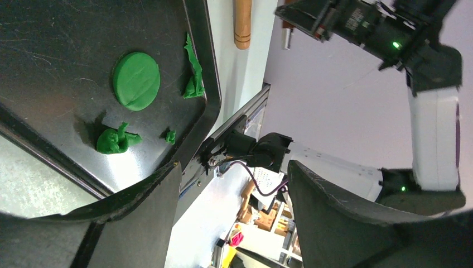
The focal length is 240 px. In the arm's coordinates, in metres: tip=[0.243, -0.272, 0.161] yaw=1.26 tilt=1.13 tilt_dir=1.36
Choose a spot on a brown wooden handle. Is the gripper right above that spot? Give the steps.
Brown wooden handle: pixel (242, 33)
Where the gripper would land: (65, 99)
Gap right in the image ≈ 0.311 m
Gap up in the image ≈ -0.060 m, ignoring height (the point only appears above the landing spot because of the viewpoint)
Image right, in the arm's axes = (cos(yaw), sin(yaw)) = (cos(1.26), sin(1.26)) = (0.306, 0.952)
Image up, in the arm's axes = (-sin(yaw), cos(yaw)) = (-0.952, 0.306)
Move = gap right × image right + gap up × image up = 0.311 × (0.306, 0.952) + (-0.060) × (-0.952, 0.306) = (0.152, 0.278) m
New position = tip + move = (0.243, -0.272) + (0.152, 0.278) = (0.395, 0.006) m
Distance to move = √(0.152² + 0.278²) = 0.317 m
Lined up (within 0.02 m)? 0.317 ≥ 0.02, so no
